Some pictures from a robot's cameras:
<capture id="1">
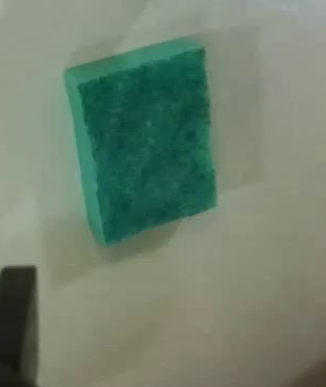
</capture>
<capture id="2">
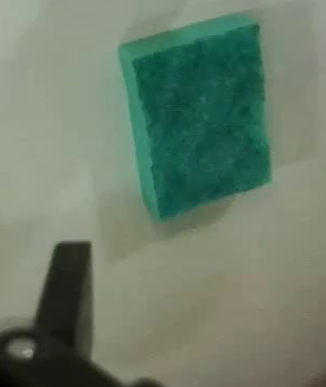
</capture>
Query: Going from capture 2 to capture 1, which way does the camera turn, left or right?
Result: right
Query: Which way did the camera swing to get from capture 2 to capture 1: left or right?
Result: right
